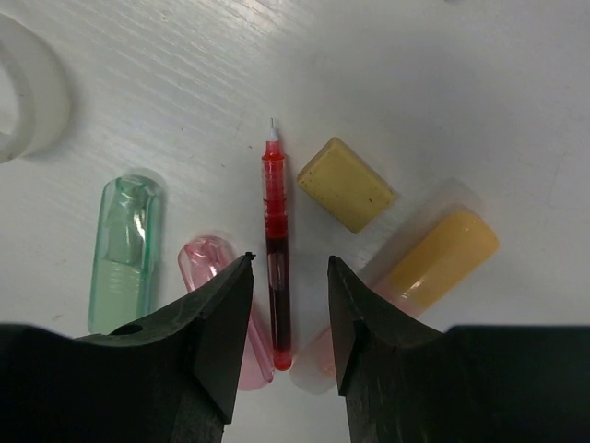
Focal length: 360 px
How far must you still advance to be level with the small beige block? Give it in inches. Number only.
0.7
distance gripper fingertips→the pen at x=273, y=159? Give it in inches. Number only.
1.7
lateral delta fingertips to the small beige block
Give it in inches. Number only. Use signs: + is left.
-0.7
